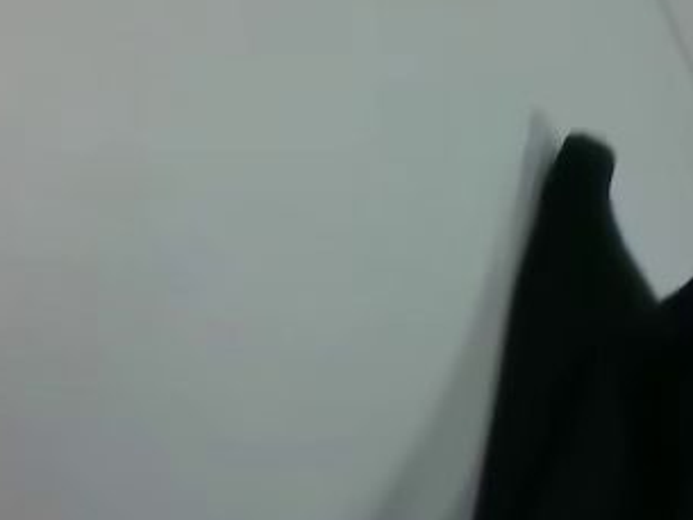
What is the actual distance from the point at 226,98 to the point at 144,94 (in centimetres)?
1.9

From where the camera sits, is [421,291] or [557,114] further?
[557,114]

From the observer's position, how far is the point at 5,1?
16.7cm

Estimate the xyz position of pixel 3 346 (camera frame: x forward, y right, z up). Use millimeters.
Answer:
(152, -38, -10)

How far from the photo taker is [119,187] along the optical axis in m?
0.176

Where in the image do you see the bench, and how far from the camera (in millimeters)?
(82,330), 164 millimeters

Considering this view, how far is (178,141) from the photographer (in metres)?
0.189

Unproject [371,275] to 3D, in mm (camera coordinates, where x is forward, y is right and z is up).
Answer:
(225, 4, -3)

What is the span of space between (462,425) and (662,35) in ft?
0.622

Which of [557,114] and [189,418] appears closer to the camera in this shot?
[189,418]

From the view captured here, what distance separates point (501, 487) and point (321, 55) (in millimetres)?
82

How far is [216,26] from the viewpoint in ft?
0.669

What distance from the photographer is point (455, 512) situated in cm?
23.0

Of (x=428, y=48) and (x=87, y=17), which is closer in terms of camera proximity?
(x=87, y=17)

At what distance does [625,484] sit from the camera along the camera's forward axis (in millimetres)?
271

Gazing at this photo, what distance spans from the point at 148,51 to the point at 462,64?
3.94 inches

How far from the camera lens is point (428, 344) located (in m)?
0.236

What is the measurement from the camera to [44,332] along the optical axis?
0.158 meters
